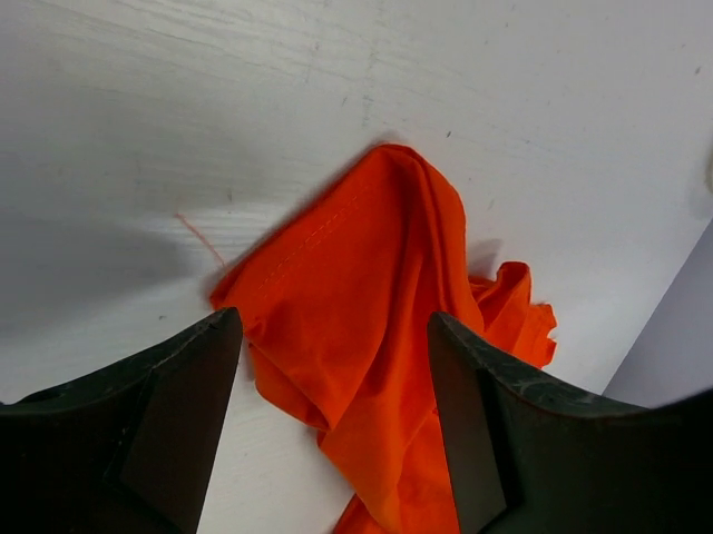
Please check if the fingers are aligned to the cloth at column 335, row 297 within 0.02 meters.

no

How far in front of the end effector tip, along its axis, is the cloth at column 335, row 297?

0.03 meters

